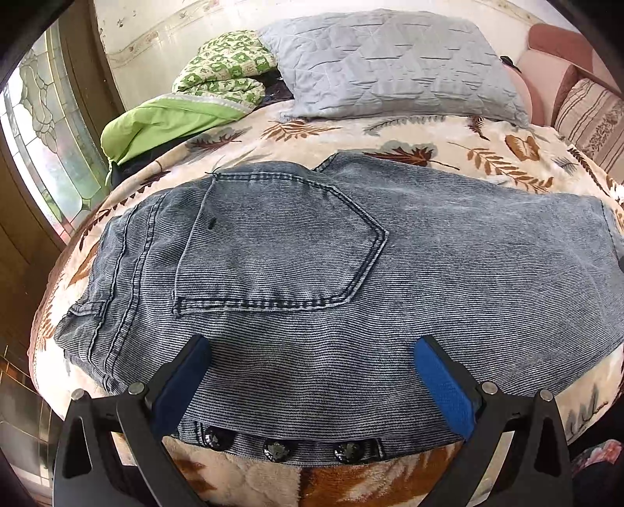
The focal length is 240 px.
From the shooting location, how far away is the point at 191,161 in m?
0.40

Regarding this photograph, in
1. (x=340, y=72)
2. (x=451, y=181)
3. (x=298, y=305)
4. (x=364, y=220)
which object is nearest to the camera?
(x=298, y=305)

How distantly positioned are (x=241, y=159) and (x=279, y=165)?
0.625 ft

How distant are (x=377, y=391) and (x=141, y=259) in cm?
17.1

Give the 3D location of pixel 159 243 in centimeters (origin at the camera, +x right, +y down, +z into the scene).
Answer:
(-10.6, -1.8, 14.3)

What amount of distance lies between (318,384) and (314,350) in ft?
0.06

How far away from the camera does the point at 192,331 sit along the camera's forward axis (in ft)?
0.38

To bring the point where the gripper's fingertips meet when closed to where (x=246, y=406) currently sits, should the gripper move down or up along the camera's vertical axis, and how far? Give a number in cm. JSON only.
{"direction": "down", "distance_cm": 3.0}

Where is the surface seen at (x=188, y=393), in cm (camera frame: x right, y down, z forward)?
(-4.9, 5.0, 7.8)

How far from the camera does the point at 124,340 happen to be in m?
0.11

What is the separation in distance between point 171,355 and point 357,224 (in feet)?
0.47

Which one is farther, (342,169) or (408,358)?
(342,169)

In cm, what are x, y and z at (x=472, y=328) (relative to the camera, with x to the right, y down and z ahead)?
(9.1, 3.4, 11.0)

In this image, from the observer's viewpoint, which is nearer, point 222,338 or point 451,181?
point 222,338

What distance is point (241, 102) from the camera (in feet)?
1.47

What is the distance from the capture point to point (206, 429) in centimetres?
9.2

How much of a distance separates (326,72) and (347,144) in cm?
23.0

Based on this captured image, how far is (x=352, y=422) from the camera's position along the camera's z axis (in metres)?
0.09

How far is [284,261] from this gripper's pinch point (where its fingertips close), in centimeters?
4.4

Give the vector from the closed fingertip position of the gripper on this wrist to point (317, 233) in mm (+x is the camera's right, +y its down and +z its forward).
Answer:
(4, -58, 27)

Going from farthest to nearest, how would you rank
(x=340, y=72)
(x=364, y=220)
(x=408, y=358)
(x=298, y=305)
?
1. (x=340, y=72)
2. (x=364, y=220)
3. (x=298, y=305)
4. (x=408, y=358)

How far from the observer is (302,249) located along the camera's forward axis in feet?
0.49

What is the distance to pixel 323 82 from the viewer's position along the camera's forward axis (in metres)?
0.39

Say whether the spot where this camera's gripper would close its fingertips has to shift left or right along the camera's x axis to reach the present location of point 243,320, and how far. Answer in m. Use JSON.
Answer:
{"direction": "left", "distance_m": 0.036}

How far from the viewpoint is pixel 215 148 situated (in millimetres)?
416

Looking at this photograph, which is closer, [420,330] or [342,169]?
[420,330]

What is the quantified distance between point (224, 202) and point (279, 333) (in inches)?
3.99
